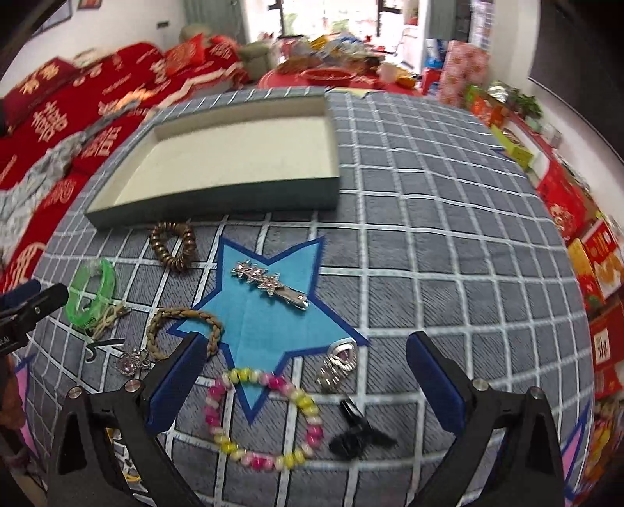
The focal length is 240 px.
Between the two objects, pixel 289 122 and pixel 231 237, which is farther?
pixel 289 122

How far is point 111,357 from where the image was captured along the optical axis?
138mm

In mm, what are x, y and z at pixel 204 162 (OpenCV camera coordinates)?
(-121, -124, 250)

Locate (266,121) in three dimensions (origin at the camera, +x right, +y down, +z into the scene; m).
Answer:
(-0.056, -0.209, 0.298)

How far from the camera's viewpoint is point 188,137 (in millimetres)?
300

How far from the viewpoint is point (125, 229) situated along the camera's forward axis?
0.687 feet

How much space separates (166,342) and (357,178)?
0.220 metres

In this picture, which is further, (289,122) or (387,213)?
(289,122)

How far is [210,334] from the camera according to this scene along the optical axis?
0.473ft

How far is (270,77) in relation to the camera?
83.9cm

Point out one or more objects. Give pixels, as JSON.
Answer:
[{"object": "beaded bracelet", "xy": [265, 417]}]

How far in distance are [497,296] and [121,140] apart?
1.259 metres

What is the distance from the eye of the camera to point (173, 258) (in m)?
0.173

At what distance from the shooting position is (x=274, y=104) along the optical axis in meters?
0.289

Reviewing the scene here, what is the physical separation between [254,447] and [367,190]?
0.733 ft

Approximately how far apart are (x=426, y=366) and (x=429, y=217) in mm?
152

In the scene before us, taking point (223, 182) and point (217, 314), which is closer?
point (217, 314)

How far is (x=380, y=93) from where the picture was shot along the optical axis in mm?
371
